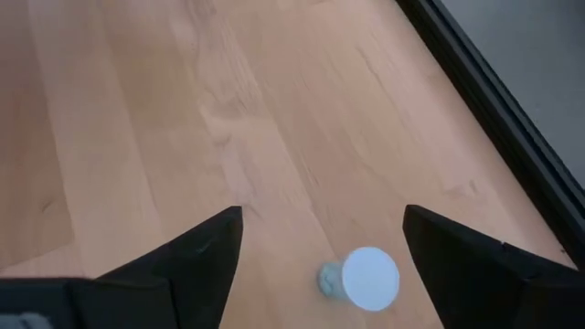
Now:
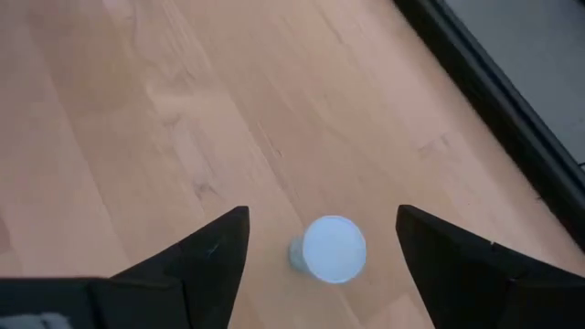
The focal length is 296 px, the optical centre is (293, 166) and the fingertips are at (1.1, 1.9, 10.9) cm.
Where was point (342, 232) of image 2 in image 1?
[380, 263]
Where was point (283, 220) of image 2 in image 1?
[316, 246]
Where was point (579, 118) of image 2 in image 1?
out of view
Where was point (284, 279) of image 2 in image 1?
[313, 303]
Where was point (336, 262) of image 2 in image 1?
[372, 290]
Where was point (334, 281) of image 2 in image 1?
[369, 308]
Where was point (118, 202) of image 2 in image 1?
[168, 211]
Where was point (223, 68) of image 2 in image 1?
[271, 98]
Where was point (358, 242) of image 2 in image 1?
[393, 273]
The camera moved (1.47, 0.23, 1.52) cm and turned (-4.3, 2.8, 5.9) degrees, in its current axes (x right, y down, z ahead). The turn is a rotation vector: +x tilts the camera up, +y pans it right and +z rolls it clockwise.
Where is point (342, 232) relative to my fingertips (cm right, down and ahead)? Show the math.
Same point in image 1: (380, 263)
Lens distortion: small
Without the rotation = (380, 263) rotated by (4.3, -2.8, -5.9) degrees = (371, 230)
Parallax in x = 371 - 342 = 29 px
Pixels from centre = 371 - 293 = 78 px
Depth = (focal length * move right - pixels from centre * move ahead) / parallax = (296 * 1.47 - 78 * 1.52) / 29 = (435.12 - 118.56) / 29 = 316.56 / 29 = 10.9 cm
Right of the camera = (x - centre x) * depth / focal length = (342 - 293) * 10.9 / 296 = 1.8 cm
Down from the camera = (y - centre y) * depth / focal length = (232 - 166) * 10.9 / 296 = 2.4 cm
From the fingertips = (right, down, depth) - fingertips = (1.8, 2.4, 10.9) - (1.1, 1.9, 10.9) = (0.7, 0.5, 0.0) cm
Between the fingers? yes
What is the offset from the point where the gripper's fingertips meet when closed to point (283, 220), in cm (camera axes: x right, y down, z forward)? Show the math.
Same point in image 1: (316, 246)
Lens distortion: small
Without the rotation = (316, 246) rotated by (4.3, -2.8, -5.9) degrees = (308, 220)
Parallax in x = 308 - 283 = 25 px
Pixels from centre = 308 - 293 = 15 px
Depth = (focal length * move right - pixels from centre * move ahead) / parallax = (296 * 1.47 - 15 * 1.52) / 25 = (435.12 - 22.8) / 25 = 412.32 / 25 = 16.5 cm
Right of the camera = (x - centre x) * depth / focal length = (283 - 293) * 16.5 / 296 = -0.6 cm
Down from the camera = (y - centre y) * depth / focal length = (220 - 166) * 16.5 / 296 = 3.0 cm
From the fingertips = (right, down, depth) - fingertips = (-0.6, 3.0, 16.5) - (1.1, 1.9, 10.9) = (-1.7, 1.1, 5.6) cm
Between the fingers? no
